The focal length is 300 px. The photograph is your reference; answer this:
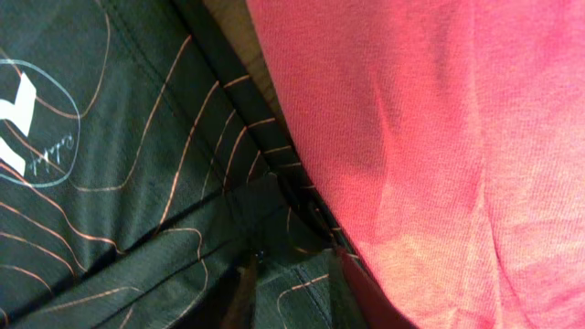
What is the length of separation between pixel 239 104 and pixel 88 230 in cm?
7.6

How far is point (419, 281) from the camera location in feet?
0.345

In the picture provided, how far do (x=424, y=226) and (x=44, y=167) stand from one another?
0.133 metres

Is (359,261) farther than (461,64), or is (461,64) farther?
(359,261)

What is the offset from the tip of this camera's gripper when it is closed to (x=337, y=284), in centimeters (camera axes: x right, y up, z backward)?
(1.3, 0.3, 1.7)

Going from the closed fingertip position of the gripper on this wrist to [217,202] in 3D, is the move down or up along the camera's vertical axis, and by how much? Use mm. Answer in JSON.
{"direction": "up", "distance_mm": 21}

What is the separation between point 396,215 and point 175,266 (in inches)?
3.26

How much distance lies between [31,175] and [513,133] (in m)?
0.158

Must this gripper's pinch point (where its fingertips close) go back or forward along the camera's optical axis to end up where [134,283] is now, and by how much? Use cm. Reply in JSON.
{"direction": "forward", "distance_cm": 2.1}

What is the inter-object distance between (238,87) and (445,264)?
91 mm

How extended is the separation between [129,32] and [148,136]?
3.2cm

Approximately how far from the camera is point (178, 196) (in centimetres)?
10.5

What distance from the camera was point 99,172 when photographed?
4.10 inches

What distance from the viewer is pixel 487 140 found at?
0.083 meters

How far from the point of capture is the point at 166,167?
102 millimetres

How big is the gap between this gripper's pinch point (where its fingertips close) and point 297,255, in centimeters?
0.9

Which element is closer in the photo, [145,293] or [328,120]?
[328,120]

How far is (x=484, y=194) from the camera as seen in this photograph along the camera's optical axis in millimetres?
89

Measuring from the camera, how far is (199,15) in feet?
0.287

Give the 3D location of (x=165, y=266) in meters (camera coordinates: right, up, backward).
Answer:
(-0.047, -0.039, -0.112)

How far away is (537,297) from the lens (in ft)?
0.314

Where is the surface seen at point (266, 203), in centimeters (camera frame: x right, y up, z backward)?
(-0.8, -1.4, -10.2)

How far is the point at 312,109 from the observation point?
9.1 cm

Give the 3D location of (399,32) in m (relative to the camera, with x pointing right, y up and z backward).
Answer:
(0.030, 0.035, -0.079)
